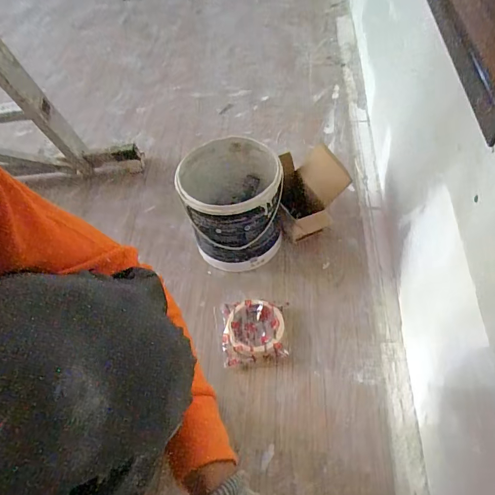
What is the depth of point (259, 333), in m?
0.67
